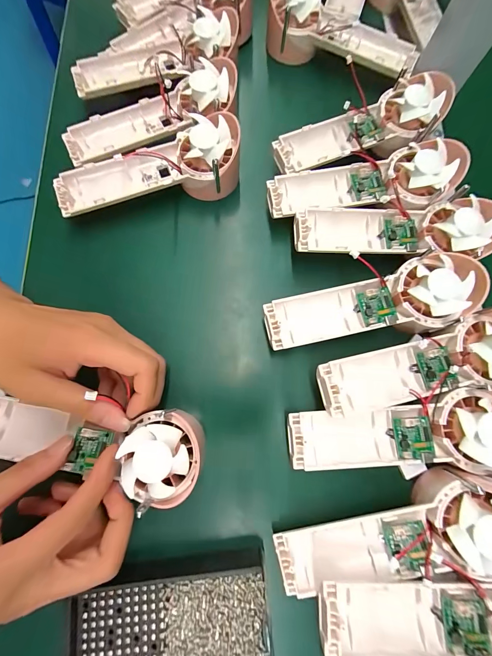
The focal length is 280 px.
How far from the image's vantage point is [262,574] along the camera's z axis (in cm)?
20.1

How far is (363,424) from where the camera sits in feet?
0.744

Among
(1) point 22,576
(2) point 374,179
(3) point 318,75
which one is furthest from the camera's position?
(3) point 318,75

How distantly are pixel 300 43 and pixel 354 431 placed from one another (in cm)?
41.7

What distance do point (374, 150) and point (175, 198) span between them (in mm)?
217

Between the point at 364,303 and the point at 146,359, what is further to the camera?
the point at 364,303

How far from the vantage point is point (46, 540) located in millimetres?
159

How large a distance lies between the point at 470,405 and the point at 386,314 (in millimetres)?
96

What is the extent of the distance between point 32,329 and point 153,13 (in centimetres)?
36.7

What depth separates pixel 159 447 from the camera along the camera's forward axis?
19.2 cm

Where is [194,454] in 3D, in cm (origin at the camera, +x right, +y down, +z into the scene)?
(-3.8, 9.4, 20.9)

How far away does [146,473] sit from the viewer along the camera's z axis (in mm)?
189

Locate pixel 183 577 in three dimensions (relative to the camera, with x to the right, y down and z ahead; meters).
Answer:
(-0.044, 0.175, 0.195)

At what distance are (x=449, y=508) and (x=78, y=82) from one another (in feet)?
1.627

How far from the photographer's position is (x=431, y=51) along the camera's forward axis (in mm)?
298

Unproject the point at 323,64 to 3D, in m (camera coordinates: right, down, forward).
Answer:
(0.092, -0.310, 0.327)

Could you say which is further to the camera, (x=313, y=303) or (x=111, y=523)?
(x=313, y=303)

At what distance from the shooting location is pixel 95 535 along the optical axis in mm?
198

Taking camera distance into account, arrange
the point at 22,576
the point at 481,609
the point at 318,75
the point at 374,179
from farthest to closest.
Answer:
1. the point at 318,75
2. the point at 374,179
3. the point at 481,609
4. the point at 22,576

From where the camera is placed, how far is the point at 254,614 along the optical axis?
192 millimetres

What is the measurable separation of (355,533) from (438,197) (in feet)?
0.960

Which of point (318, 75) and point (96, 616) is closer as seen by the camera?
point (96, 616)

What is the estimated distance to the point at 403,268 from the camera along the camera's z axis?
0.799ft
